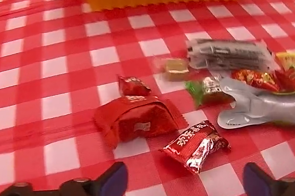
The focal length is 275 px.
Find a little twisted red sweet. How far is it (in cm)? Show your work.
Location: (131, 85)
Edges: (118, 86), (148, 86)
Apparent span = 148 - 118 = 30 px
Real span ~ 2.5 cm
Depth = focal length * real span / apparent span = 275 * 2.5 / 30 = 22.9 cm
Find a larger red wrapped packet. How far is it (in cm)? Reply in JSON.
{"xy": [135, 122], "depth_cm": 19.6}
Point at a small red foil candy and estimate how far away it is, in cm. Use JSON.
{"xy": [195, 147], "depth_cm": 19.6}
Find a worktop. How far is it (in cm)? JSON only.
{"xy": [10, 73], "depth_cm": 24.7}
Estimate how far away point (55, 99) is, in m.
0.230
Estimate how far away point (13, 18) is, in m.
0.313
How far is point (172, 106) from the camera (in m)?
0.232
